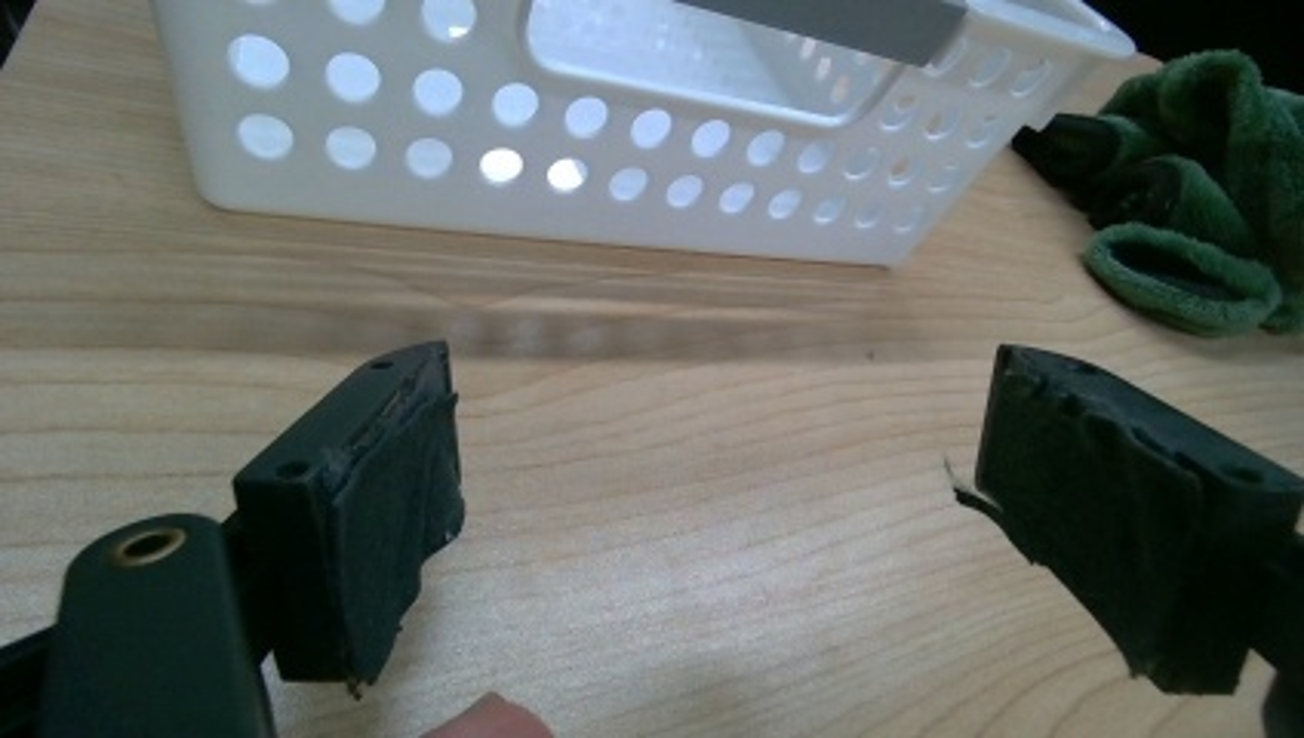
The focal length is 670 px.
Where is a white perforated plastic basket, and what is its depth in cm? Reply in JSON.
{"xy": [616, 139], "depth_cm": 15.0}
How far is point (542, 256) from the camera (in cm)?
16.9
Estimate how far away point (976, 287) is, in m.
0.229
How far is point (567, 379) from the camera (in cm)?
14.7
